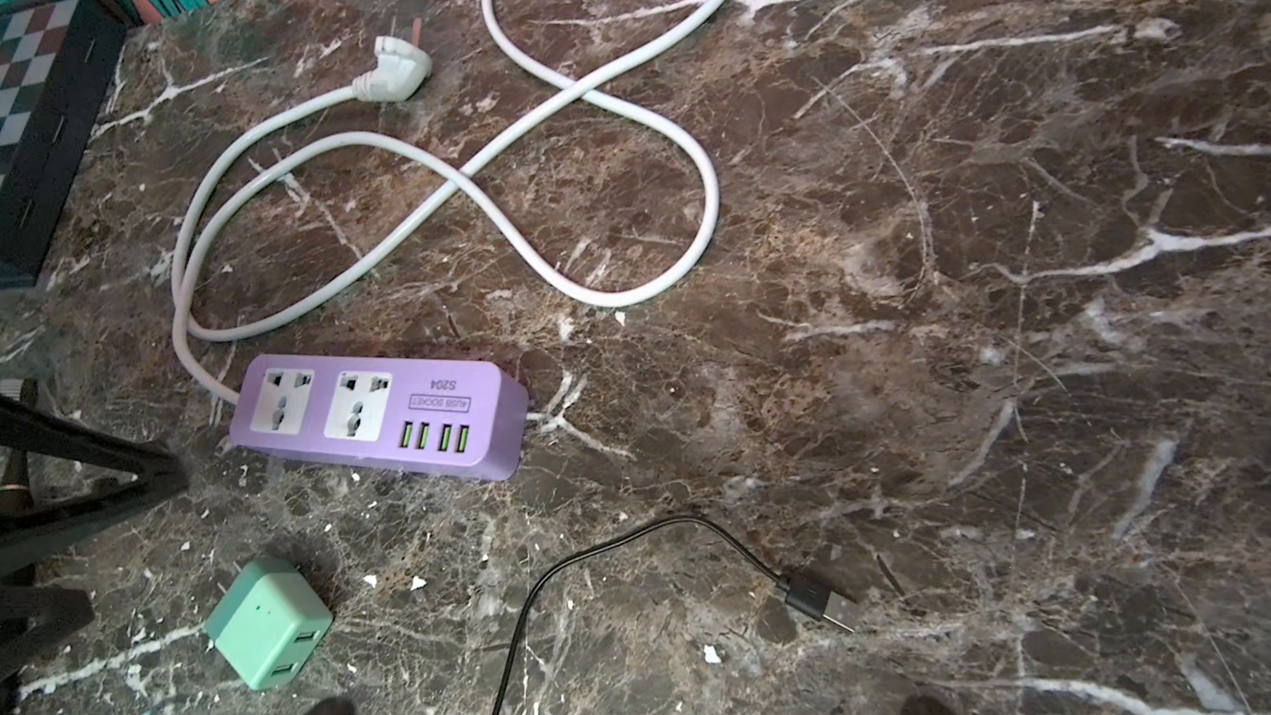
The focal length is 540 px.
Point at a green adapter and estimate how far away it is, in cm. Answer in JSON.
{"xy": [269, 624], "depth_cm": 26.1}
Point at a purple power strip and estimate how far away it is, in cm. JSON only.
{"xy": [386, 413], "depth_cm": 26.8}
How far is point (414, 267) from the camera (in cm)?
32.9
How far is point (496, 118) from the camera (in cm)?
34.4
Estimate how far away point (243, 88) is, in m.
0.421
